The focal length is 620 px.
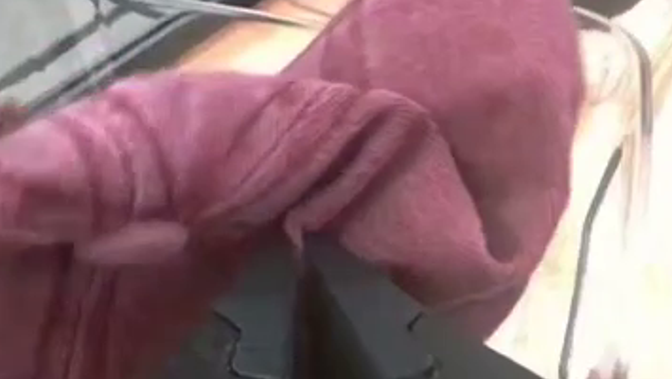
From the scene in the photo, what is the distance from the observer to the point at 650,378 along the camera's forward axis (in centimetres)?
23.7

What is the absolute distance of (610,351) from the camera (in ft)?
0.80

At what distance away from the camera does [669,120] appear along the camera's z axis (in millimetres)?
333

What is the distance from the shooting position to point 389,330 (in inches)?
2.84

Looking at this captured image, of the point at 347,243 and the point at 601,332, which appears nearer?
the point at 347,243

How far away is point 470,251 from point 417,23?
0.04 metres

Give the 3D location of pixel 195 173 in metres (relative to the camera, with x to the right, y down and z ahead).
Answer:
(-0.025, -0.003, 0.107)

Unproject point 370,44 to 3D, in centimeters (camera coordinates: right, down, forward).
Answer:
(0.6, -2.7, 11.5)

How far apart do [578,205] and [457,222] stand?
20.5cm

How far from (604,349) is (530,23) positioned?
0.551 ft

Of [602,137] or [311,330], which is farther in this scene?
[602,137]

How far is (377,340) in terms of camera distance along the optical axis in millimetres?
70

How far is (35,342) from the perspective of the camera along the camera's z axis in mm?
111

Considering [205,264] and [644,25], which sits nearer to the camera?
[205,264]

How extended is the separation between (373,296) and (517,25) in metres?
0.06

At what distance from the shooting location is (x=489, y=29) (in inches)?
4.49

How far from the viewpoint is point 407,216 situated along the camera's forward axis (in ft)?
0.35

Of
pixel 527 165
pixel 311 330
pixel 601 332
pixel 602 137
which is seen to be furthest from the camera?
pixel 602 137

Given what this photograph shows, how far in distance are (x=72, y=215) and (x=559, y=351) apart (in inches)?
7.70

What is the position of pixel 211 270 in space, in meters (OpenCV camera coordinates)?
(-0.023, 0.015, 0.111)

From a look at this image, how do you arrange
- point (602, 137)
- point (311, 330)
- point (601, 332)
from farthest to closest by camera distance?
point (602, 137) → point (601, 332) → point (311, 330)

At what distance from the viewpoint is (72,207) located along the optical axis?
0.10 meters

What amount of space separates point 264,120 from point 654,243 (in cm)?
22.5
